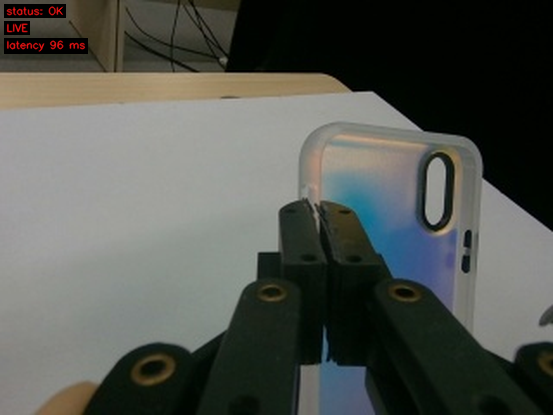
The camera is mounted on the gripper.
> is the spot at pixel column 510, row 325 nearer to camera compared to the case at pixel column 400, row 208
No.
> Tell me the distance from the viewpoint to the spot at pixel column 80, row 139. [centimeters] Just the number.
31.2
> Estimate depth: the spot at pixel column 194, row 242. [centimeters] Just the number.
27.5
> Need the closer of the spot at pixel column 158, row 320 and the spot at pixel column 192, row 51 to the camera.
spot at pixel column 158, row 320
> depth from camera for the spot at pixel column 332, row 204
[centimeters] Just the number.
11.9
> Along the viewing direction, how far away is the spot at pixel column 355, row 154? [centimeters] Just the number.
13.9
